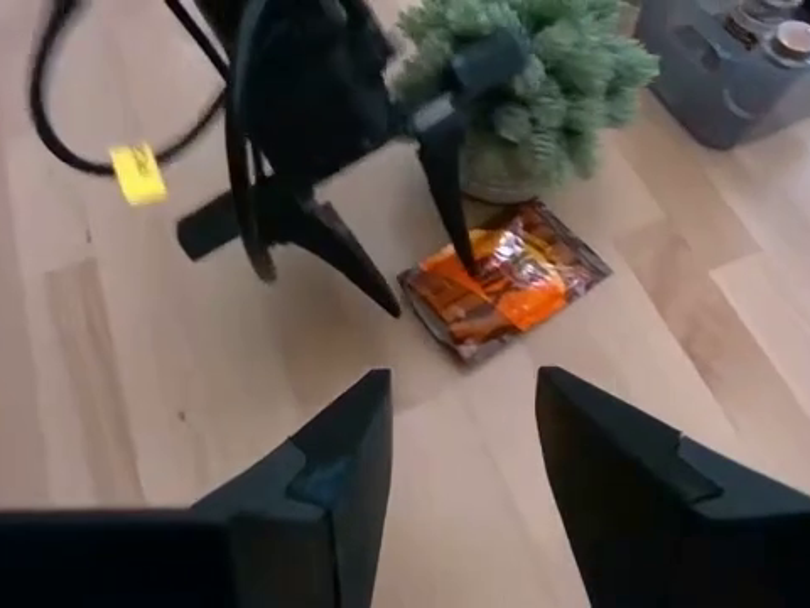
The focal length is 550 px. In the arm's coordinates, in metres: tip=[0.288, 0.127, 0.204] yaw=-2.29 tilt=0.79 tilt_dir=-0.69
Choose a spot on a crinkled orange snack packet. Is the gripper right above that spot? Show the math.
Crinkled orange snack packet: at (502, 282)
Where the gripper would land: (444, 504)
Offset right in the picture ≈ 0.038 m
Offset up in the picture ≈ 0.129 m
Picture right, in the arm's axes = (cos(yaw), sin(yaw)) = (cos(-2.29), sin(-2.29)) = (-0.659, -0.752)
Picture up, in the arm's axes = (-sin(yaw), cos(yaw)) = (0.752, -0.659)
Move = offset right × picture right + offset up × picture up = 0.038 × (-0.659, -0.752) + 0.129 × (0.752, -0.659) = (0.072, -0.114) m
Goal = tip + move = (0.288, 0.127) + (0.072, -0.114) = (0.360, 0.013) m
Distance to move = √(0.072² + (-0.114)²) = 0.135 m
Lined up (within 0.02 m)? 0.135 ≥ 0.02, so no
